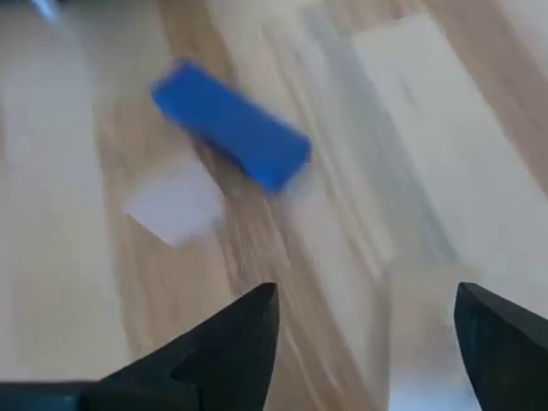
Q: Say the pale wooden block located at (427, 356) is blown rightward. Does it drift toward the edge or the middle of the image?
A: the edge
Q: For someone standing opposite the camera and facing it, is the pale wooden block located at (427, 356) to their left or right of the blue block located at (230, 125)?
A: left
